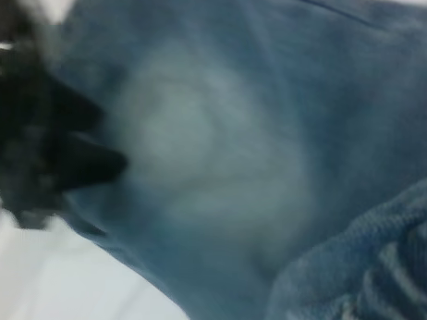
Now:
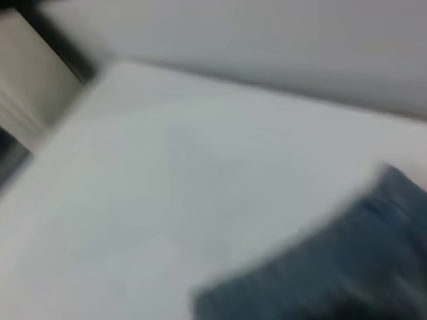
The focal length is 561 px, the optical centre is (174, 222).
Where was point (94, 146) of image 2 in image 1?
out of view
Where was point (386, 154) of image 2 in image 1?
out of view
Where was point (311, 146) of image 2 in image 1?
out of view
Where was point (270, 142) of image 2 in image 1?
out of view
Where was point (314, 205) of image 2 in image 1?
out of view
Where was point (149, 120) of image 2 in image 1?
out of view
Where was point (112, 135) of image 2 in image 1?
out of view
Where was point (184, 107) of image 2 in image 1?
out of view
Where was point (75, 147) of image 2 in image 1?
out of view
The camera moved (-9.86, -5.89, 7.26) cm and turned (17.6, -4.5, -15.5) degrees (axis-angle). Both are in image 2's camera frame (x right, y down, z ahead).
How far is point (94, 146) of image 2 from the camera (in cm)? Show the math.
In image 1: out of view, so can't triangulate
Depth ~ 71.4 cm
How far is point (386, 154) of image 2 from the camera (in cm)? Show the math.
In image 1: out of view, so can't triangulate
Depth ~ 43.1 cm
